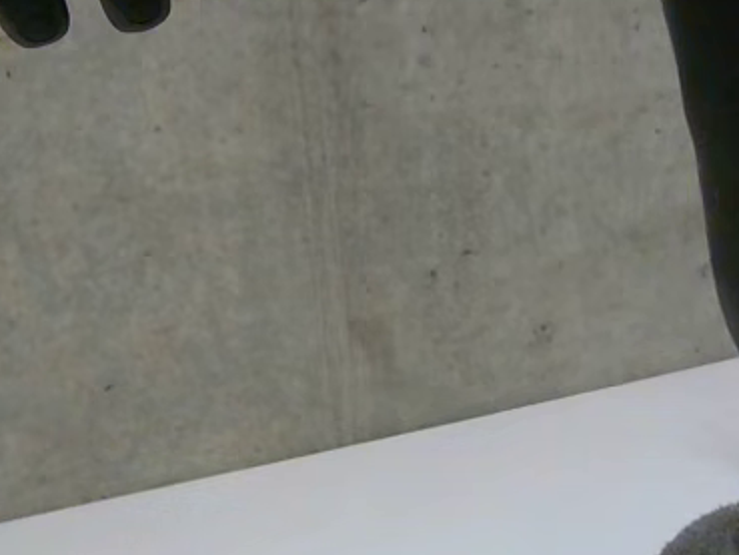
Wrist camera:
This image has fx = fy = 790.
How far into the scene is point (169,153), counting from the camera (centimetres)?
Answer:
66.4
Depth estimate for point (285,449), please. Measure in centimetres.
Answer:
74.5
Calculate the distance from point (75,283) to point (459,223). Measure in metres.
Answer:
0.351
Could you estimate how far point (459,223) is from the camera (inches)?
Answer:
29.7
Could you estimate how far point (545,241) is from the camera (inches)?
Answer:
30.9
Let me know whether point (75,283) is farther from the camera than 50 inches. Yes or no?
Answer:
no
